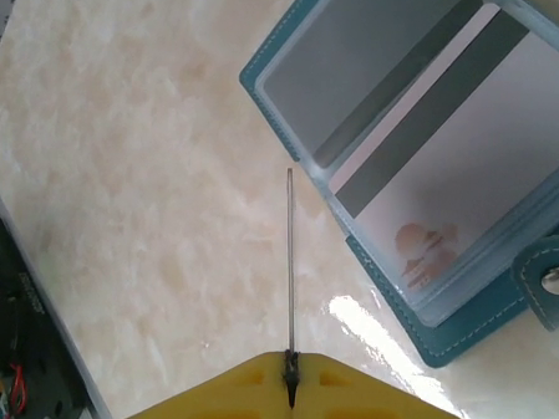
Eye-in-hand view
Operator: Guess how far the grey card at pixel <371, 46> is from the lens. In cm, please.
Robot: 18.9 centimeters.
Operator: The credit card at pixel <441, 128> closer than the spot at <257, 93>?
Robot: Yes.
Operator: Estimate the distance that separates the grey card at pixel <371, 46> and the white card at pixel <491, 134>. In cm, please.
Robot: 6.1 centimeters.
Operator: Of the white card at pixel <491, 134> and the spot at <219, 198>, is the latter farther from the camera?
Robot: Yes.
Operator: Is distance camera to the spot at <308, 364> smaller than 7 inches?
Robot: Yes.
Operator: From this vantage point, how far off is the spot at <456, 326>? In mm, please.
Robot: 163 millimeters.
